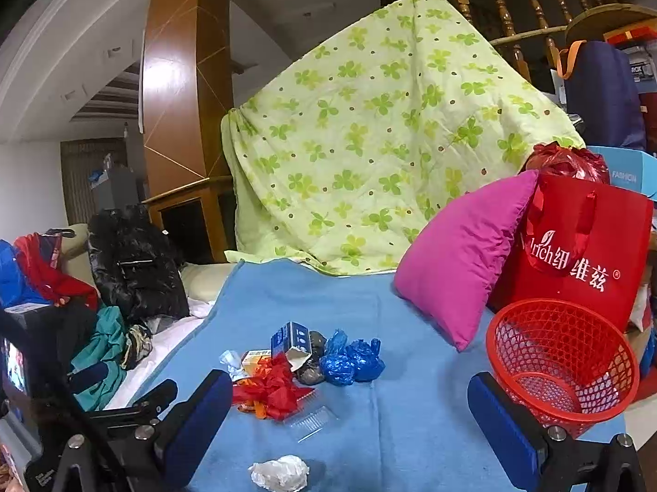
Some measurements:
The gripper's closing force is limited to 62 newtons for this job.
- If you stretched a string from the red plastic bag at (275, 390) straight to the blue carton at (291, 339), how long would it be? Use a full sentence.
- Going straight from the red plastic bag at (275, 390) to the blue carton at (291, 339) covers 12 cm.
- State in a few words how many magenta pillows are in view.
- One magenta pillow
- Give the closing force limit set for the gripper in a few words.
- 62 newtons
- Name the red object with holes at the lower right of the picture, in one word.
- Basket
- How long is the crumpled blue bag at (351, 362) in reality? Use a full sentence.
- The true length of the crumpled blue bag at (351, 362), not its pixel size, is 9 cm.
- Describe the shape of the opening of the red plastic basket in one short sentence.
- The opening of the basket is round.
